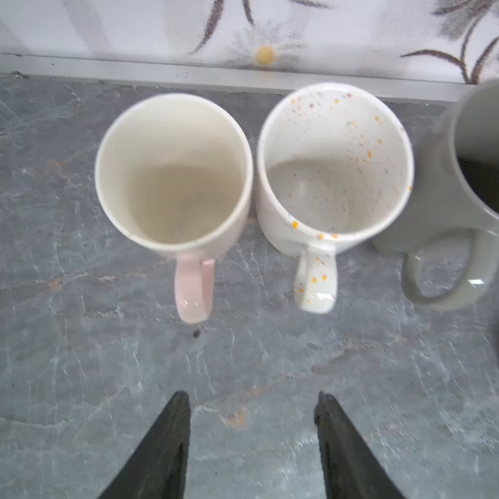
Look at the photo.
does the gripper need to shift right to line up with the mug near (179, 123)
No.

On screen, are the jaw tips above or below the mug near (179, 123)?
The jaw tips appear below the mug near (179, 123) in the photo.

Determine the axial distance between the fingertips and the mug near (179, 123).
Still 11.4 centimetres.

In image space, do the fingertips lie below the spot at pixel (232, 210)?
Yes.

